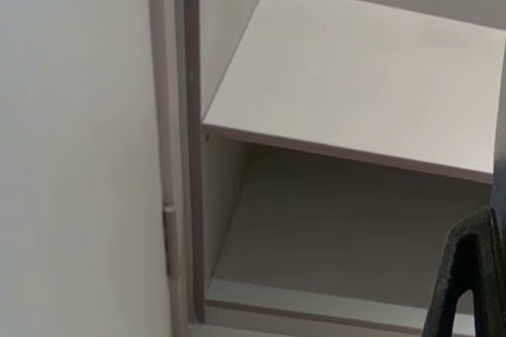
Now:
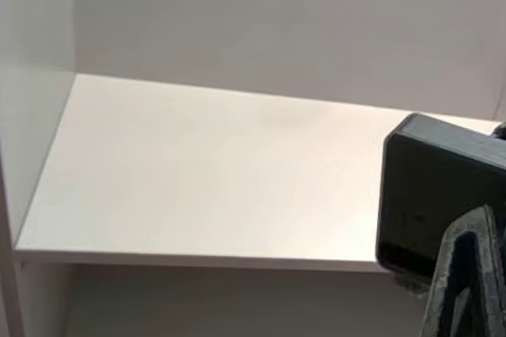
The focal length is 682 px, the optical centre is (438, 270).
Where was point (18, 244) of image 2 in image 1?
[205, 118]
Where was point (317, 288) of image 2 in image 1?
[456, 206]
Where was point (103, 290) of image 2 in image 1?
[269, 180]
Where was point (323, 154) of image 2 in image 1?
[476, 75]
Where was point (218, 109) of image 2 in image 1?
[387, 25]
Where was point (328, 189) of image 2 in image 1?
[475, 107]
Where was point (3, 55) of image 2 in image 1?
out of view
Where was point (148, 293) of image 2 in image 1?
[306, 189]
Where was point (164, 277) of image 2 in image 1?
[322, 177]
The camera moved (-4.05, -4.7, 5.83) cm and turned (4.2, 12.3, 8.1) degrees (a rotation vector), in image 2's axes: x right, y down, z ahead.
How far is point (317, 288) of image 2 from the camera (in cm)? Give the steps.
In image 1: (456, 206)
Lens distortion: small
Corrected for the turn = (456, 206) rotated by (-4.2, -12.3, -8.1) degrees = (303, 264)
Disparity in y = 264 - 288 = -24 px
Pixels from centre = 264 - 270 = -6 px
Depth = (focal length × move down - pixels from centre × move ahead) / disparity = (682 × (-4.7) - (-6) × 5.83) / (-24) = (-3205.4 - (-34.98)) / (-24) = -3170.42 / (-24) = 132.1 cm
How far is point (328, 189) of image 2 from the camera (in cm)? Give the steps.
In image 1: (475, 107)
Lens distortion: small
Corrected for the turn = (475, 107) rotated by (-4.2, -12.3, -8.1) degrees = (309, 164)
Disparity in y = 164 - 189 = -25 px
Pixels from centre = 164 - 270 = -106 px
Depth = (focal length × move down - pixels from centre × move ahead) / disparity = (682 × (-4.7) - (-106) × 5.83) / (-25) = (-3205.4 - (-617.98)) / (-25) = -2587.42 / (-25) = 103.5 cm
